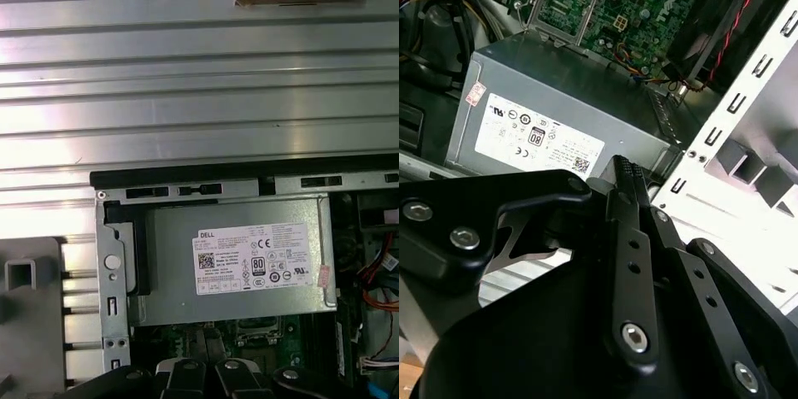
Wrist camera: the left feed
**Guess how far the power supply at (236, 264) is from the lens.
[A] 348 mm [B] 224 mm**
B

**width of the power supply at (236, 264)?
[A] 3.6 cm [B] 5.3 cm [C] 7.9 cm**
C

